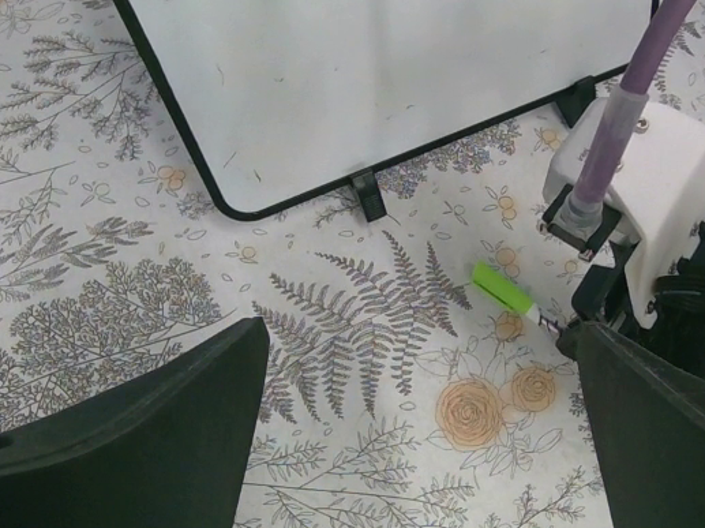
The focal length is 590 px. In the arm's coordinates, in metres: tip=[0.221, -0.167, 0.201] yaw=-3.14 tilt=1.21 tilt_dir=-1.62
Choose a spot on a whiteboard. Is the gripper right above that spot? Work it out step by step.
Whiteboard: at (340, 41)
Going straight down, the gripper lands at: (380, 405)
Gap right in the image ≈ -0.032 m
Gap up in the image ≈ 0.169 m
Image right, in the arm's axes = (cos(yaw), sin(yaw)) = (cos(-3.14), sin(-3.14)) = (-1.000, -0.002)
Image up, in the arm's axes = (-sin(yaw), cos(yaw)) = (0.002, -1.000)
Move = gap right × image right + gap up × image up = -0.032 × (-1.000, -0.002) + 0.169 × (0.002, -1.000) = (0.032, -0.169) m
Goal = tip + move = (0.221, -0.167) + (0.032, -0.169) = (0.253, -0.336) m
Length of the move = √(0.032² + (-0.169)²) = 0.172 m
Lined up (within 0.02 m)? 0.172 ≥ 0.02, so no
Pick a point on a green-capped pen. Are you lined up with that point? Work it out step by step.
Green-capped pen: at (488, 280)
Going straight down, the gripper lands at: (380, 405)
Gap right in the image ≈ 0.062 m
Gap up in the image ≈ 0.074 m
Image right, in the arm's axes = (cos(yaw), sin(yaw)) = (cos(-3.14), sin(-3.14)) = (-1.000, -0.002)
Image up, in the arm's axes = (-sin(yaw), cos(yaw)) = (0.002, -1.000)
Move = gap right × image right + gap up × image up = 0.062 × (-1.000, -0.002) + 0.074 × (0.002, -1.000) = (-0.062, -0.074) m
Goal = tip + move = (0.221, -0.167) + (-0.062, -0.074) = (0.159, -0.241) m
Length of the move = √((-0.062)² + (-0.074)²) = 0.097 m
Lined up (within 0.02 m)? 0.097 ≥ 0.02, so no
